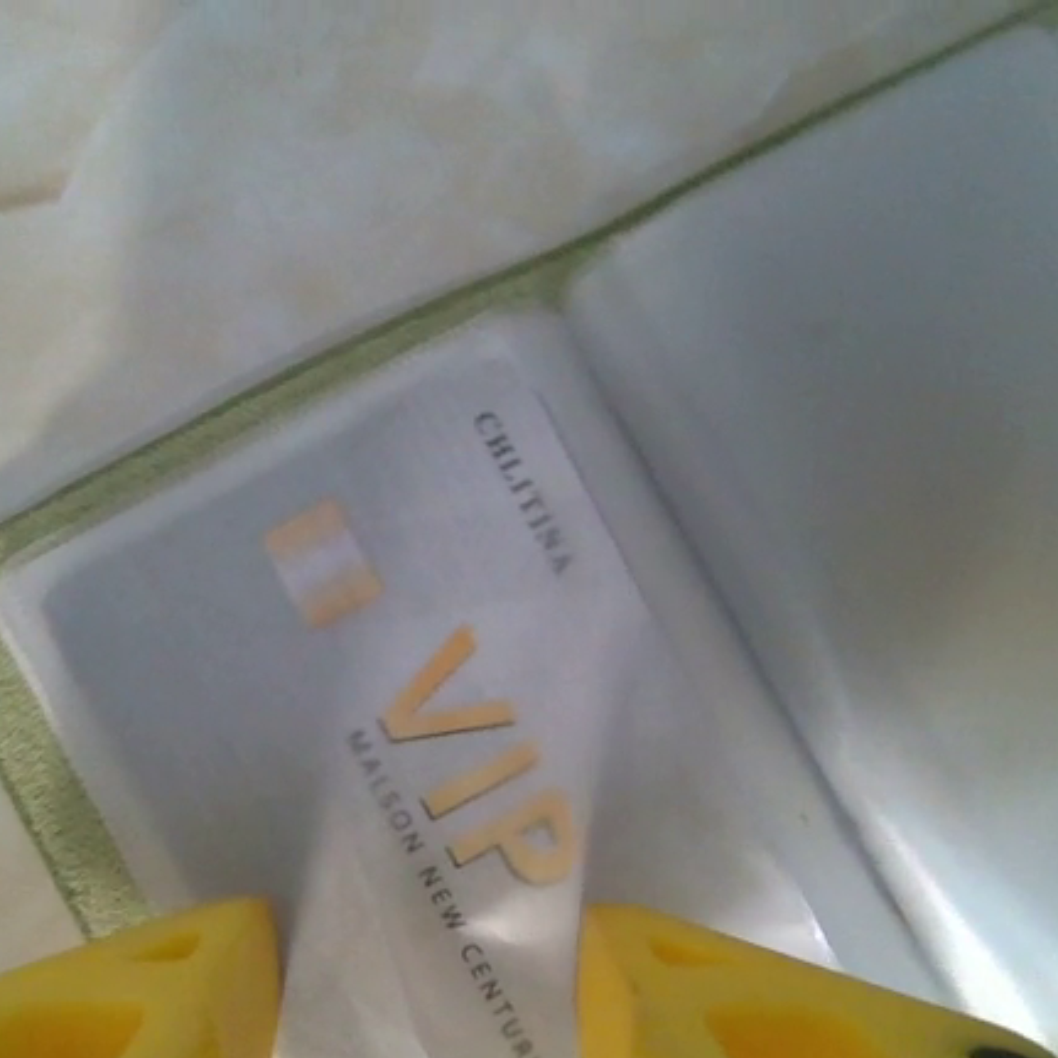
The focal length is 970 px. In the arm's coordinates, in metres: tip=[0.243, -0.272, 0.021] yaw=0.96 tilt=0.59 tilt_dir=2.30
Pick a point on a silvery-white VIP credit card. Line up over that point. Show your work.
Silvery-white VIP credit card: pixel (354, 681)
Going straight down, the gripper lands at: (422, 944)
Error right in the image ≈ -0.007 m
Error up in the image ≈ 0.026 m
Image right, in the arm's axes = (cos(yaw), sin(yaw)) = (cos(0.96), sin(0.96)) = (0.574, 0.819)
Image up, in the arm's axes = (-sin(yaw), cos(yaw)) = (-0.819, 0.574)
Move = error right × image right + error up × image up = -0.007 × (0.574, 0.819) + 0.026 × (-0.819, 0.574) = (-0.025, 0.009) m
Goal = tip + move = (0.243, -0.272) + (-0.025, 0.009) = (0.218, -0.263) m
Distance to move = √((-0.025)² + 0.009²) = 0.027 m
Already lined up (within 0.02 m)? 0.027 ≥ 0.02, so no
